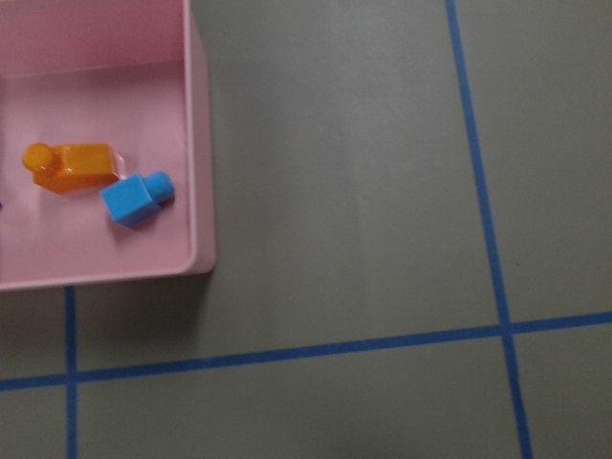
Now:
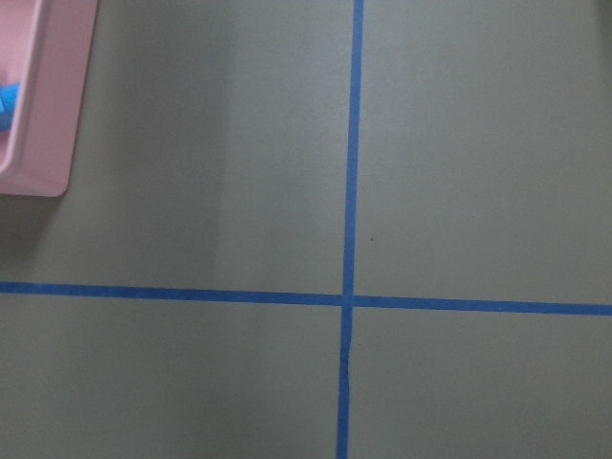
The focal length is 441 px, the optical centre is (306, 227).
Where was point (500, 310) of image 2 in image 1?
out of view
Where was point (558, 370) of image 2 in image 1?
out of view
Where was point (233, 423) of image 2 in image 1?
out of view
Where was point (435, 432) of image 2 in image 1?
out of view
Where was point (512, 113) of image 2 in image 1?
out of view
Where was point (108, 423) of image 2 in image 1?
out of view
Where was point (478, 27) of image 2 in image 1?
out of view
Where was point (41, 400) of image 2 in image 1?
out of view
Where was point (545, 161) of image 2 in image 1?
out of view
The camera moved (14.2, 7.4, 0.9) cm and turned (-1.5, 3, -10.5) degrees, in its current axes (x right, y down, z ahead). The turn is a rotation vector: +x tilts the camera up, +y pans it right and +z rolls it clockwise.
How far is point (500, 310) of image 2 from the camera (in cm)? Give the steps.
Match in image 1: out of view, so can't triangulate
Estimated depth ≈ 40.1 cm
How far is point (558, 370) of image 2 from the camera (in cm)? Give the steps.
Match in image 1: out of view, so can't triangulate
Estimated depth ≈ 39.6 cm
